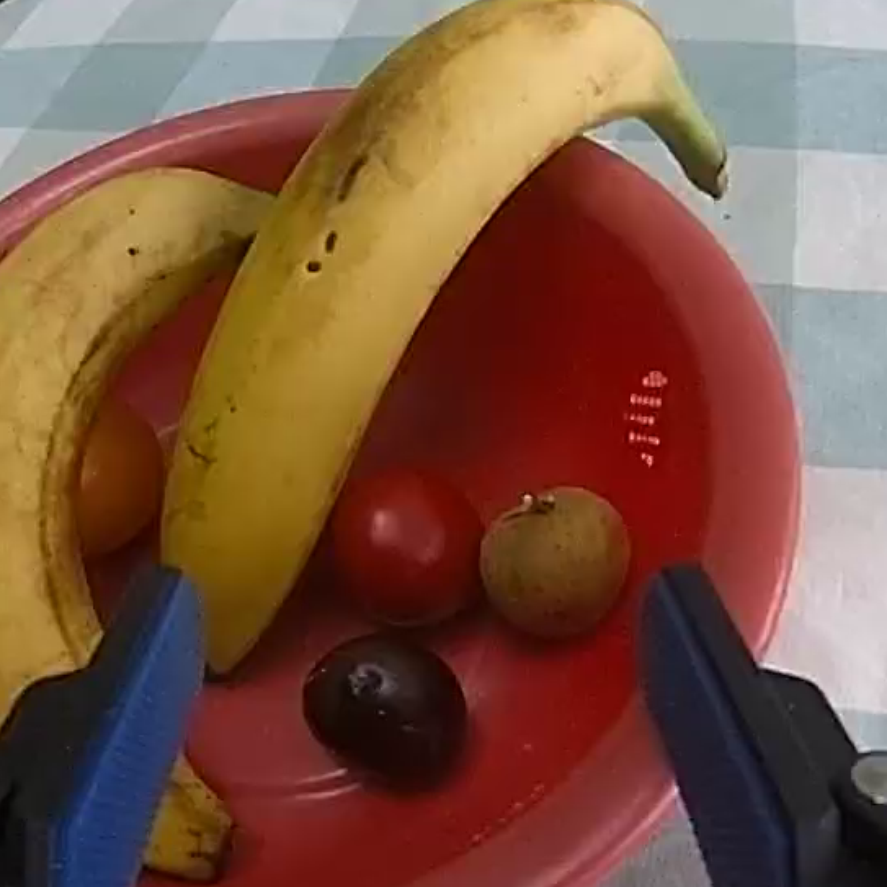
Q1. Starting from the red bowl at (677,327), which way in the image do you go to reach the tomato at (407,548): up or down?
A1. down

Q2. Pick the tomato at (407,548) as your reference: is the red bowl at (677,327) to the left or to the right in the frame?
A2. right

Q3. For the dark cherry to end up at the tangerine, does it shift right or left?
A3. left

Q4. To bring the brown longan-like fruit at (554,564) to the tangerine, should the robot move it toward the left or the right side of the image?
A4. left

Q5. Is the brown longan-like fruit at (554,564) too wide for the fingers, given they open to 0.014 m?
A5. yes

